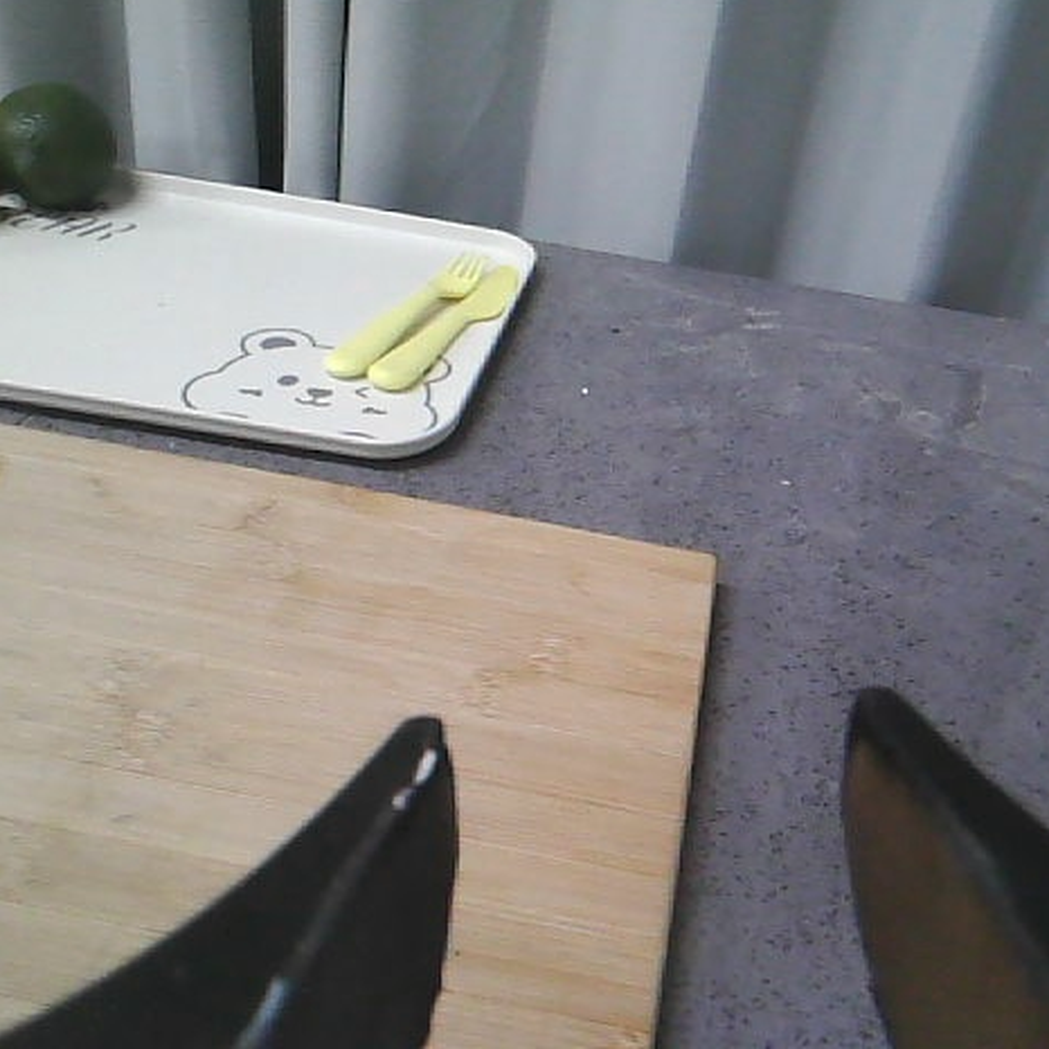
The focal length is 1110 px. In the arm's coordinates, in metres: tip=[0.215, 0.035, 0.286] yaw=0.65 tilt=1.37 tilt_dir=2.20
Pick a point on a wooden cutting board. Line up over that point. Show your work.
Wooden cutting board: pixel (176, 644)
Where the gripper would land: below the image
Error right in the image ≈ -0.138 m
Error up in the image ≈ 0.192 m
Image right, in the arm's axes = (cos(yaw), sin(yaw)) = (cos(0.65), sin(0.65)) = (0.796, 0.605)
Image up, in the arm's axes = (-sin(yaw), cos(yaw)) = (-0.605, 0.796)
Move = error right × image right + error up × image up = -0.138 × (0.796, 0.605) + 0.192 × (-0.605, 0.796) = (-0.226, 0.069) m
Goal = tip + move = (0.215, 0.035) + (-0.226, 0.069) = (-0.011, 0.104) m
Length of the move = √((-0.226)² + 0.069²) = 0.236 m
Lined up before the move (within 0.02 m)? 0.236 ≥ 0.02, so no
